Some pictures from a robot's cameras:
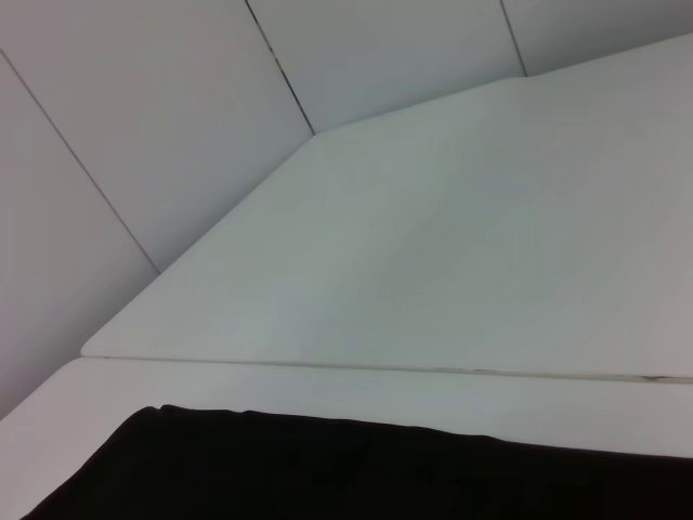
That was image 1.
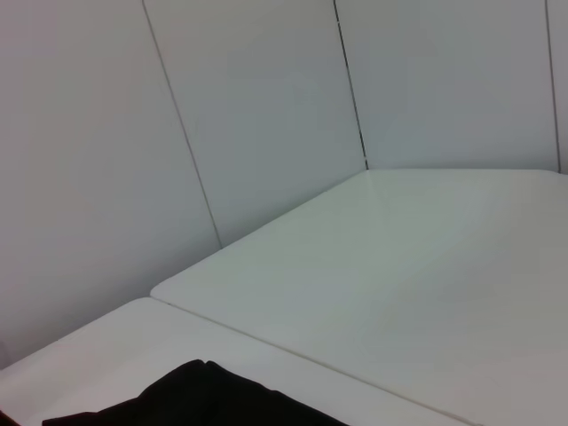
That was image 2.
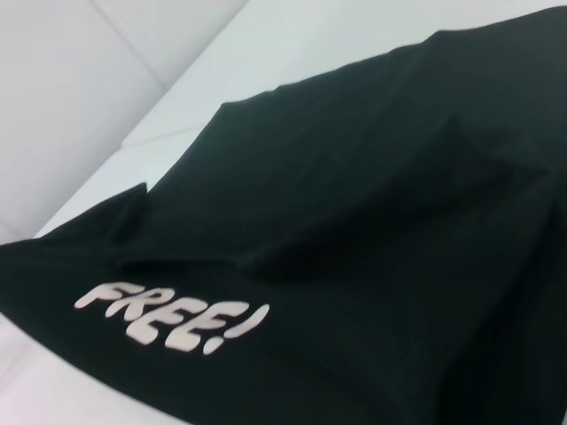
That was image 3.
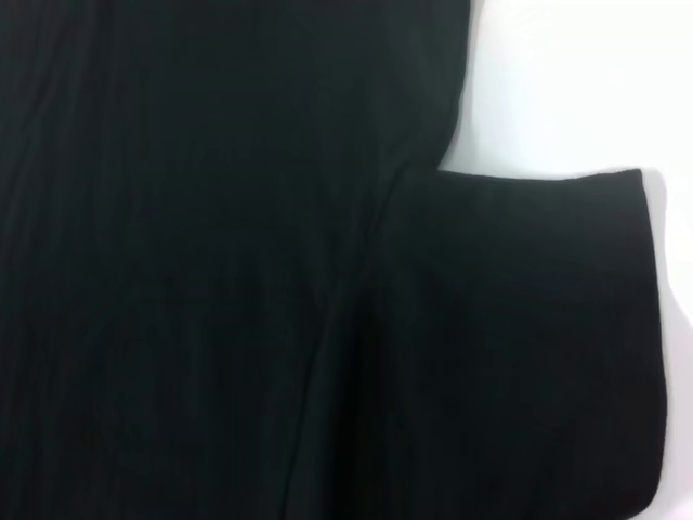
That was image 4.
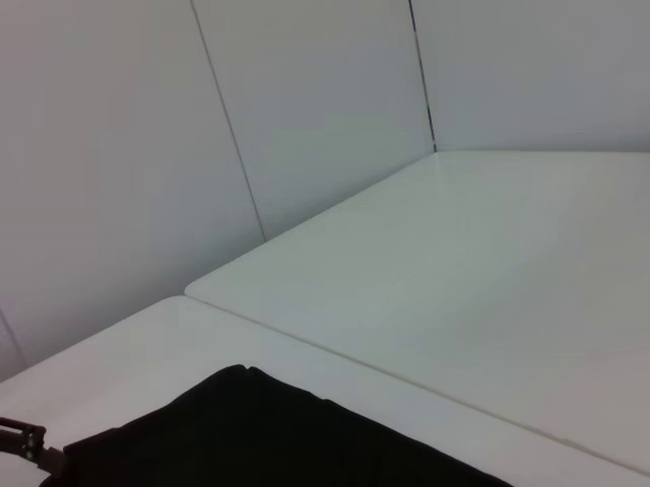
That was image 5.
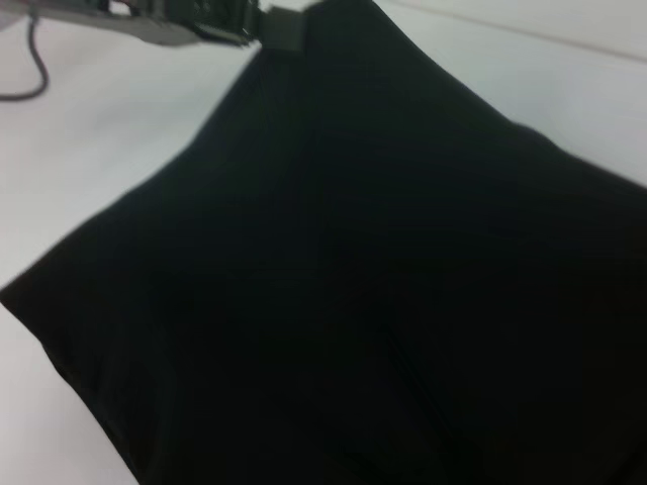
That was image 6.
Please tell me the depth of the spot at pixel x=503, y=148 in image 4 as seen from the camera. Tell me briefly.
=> About 10.2 inches from the camera.
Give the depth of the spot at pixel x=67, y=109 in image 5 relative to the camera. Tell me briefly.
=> 31.4 inches from the camera.
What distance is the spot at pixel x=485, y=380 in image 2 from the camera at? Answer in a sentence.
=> The spot at pixel x=485, y=380 in image 2 sits about 18.9 inches away.
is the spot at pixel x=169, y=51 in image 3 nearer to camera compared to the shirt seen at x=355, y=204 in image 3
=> No.
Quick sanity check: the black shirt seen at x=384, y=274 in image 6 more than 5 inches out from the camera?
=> Yes.
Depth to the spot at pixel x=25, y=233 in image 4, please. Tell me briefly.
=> 13.7 inches.
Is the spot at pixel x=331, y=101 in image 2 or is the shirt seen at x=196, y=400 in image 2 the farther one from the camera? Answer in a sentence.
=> That's the spot at pixel x=331, y=101 in image 2.
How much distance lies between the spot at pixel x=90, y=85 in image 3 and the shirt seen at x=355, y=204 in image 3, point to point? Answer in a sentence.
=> It's about 29.3 inches.
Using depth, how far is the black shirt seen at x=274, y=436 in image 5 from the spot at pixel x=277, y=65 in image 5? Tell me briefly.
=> Approximately 24.4 inches.
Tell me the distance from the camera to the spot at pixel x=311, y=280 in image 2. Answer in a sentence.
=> The camera is 29.7 inches from the spot at pixel x=311, y=280 in image 2.
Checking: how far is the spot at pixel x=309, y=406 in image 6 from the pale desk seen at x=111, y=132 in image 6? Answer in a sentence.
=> They're about 10.8 inches apart.
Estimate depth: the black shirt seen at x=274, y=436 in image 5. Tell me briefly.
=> Looks like 19.8 inches.
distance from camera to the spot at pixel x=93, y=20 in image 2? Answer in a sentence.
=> It's about 31.8 inches away.
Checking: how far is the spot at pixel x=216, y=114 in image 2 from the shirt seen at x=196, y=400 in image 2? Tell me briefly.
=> About 21.7 inches, straight-line.
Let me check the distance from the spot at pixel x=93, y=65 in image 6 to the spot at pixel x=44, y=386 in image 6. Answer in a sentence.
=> It comes to 12.6 inches.
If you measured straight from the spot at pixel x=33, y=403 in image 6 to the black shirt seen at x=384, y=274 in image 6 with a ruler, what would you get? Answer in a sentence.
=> It's about 6.7 inches.
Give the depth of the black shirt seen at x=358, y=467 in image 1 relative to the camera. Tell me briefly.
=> Roughly 16.6 inches from the viewpoint.
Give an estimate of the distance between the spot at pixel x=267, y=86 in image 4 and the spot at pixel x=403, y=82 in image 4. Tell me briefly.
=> Approximately 2.7 inches.
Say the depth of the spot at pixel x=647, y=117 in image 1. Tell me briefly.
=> About 25.7 inches.
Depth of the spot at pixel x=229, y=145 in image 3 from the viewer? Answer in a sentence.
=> It's roughly 24.2 inches from the lens.
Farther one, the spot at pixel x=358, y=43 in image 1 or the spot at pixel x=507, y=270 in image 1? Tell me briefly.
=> The spot at pixel x=358, y=43 in image 1, by depth.
